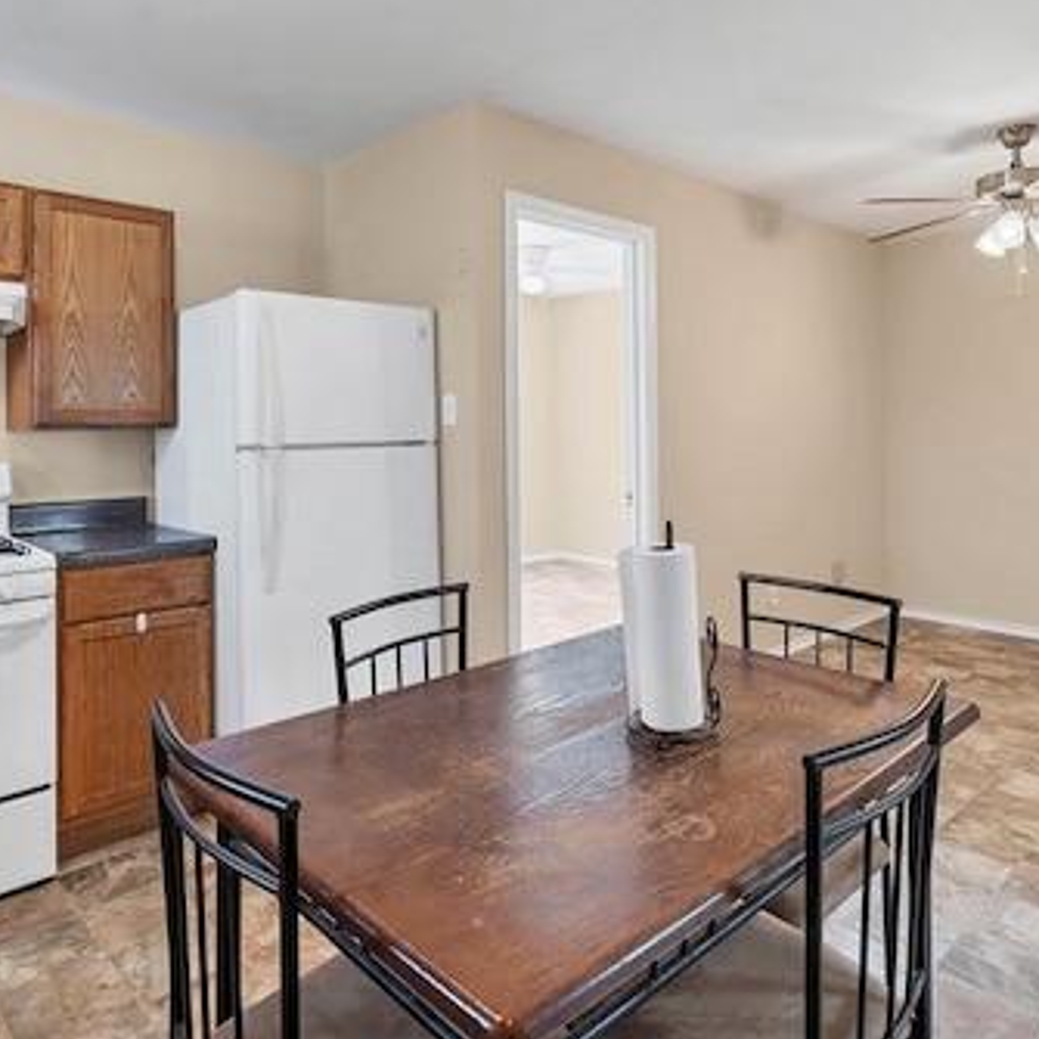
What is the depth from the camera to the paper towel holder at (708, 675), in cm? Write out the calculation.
Opposite edges: (717, 623), (628, 733)
Actual span across the view ≈ 24.7 cm
Span in the image = √((717 − 628)² + (733 − 623)²) = 141 px
Focal length ≈ 840 px
Depth = focal length × actual span ÷ span in the image = 840 × 24.7 ÷ 141 = 147.1 cm
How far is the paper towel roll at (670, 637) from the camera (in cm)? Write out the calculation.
Opposite edges: (655, 544), (671, 735)
Actual span across the view ≈ 32.8 cm
Span in the image = √((671 − 655)² + (735 − 544)²) = 192 px
Depth = focal length × actual span ÷ span in the image = 840 × 32.8 ÷ 192 = 143.5 cm
